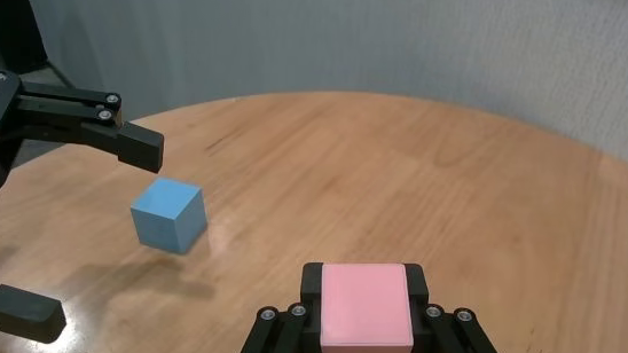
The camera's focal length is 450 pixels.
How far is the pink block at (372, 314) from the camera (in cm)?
14.3
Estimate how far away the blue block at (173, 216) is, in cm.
27.1
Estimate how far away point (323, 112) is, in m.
0.413
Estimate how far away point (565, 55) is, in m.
0.379
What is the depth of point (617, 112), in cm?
36.5
